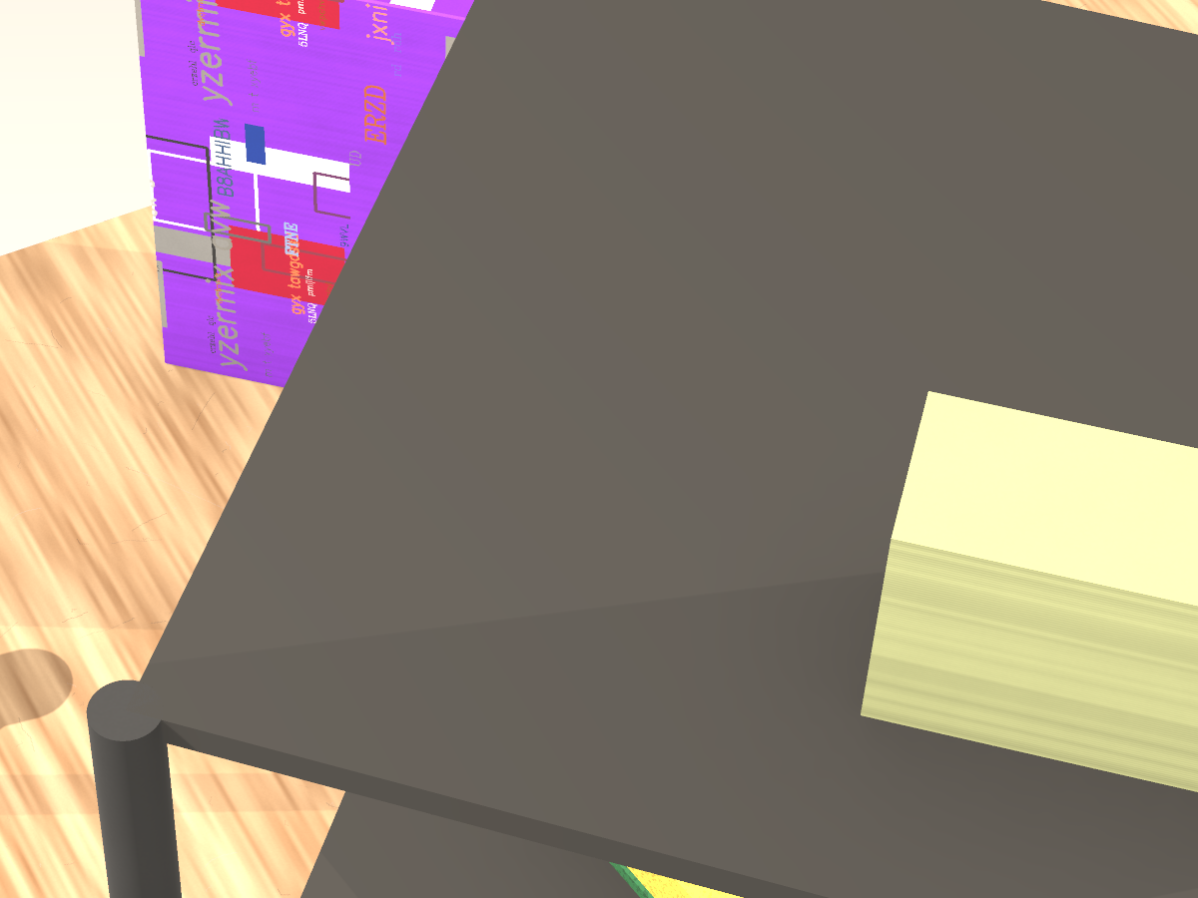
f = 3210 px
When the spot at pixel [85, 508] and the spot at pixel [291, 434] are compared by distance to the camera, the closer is the spot at pixel [291, 434].
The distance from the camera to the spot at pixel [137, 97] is 105.8 in.
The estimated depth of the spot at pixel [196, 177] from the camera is 47.0 in.
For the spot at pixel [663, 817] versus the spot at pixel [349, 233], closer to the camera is the spot at pixel [663, 817].
